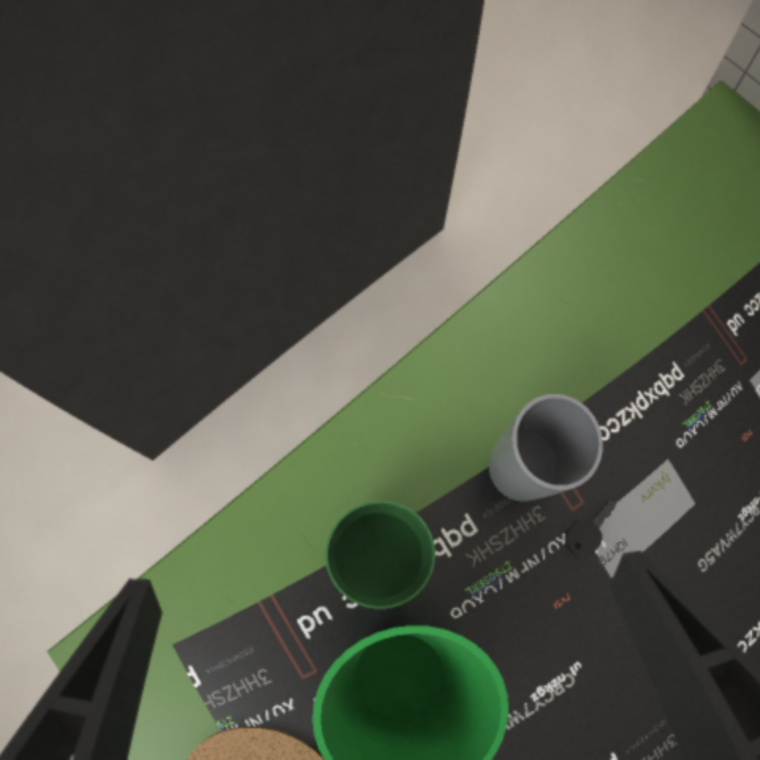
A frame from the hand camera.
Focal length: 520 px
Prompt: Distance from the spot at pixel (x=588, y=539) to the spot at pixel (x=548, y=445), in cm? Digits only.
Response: 6

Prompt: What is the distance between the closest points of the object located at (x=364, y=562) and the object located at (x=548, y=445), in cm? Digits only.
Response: 5

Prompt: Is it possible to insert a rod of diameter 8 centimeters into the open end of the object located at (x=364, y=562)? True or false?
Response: False.

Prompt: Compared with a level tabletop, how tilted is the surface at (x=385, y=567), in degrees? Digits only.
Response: 0

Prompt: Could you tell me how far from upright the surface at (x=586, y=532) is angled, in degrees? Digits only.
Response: 90

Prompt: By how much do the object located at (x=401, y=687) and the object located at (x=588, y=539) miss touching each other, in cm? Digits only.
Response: 9

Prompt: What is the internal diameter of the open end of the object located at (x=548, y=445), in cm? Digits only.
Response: 4

